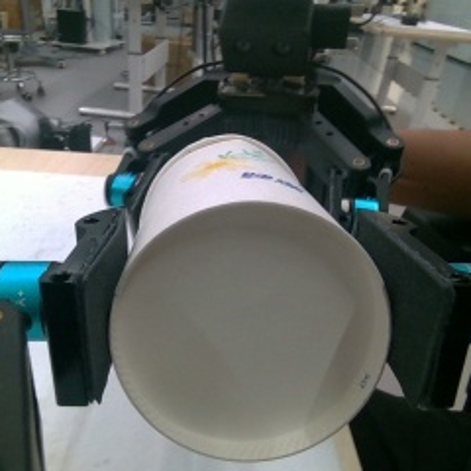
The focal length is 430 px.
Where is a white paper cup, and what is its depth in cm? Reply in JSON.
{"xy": [250, 320], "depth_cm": 8.4}
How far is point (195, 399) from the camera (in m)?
0.086
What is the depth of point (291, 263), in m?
0.081
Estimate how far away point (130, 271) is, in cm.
8.0
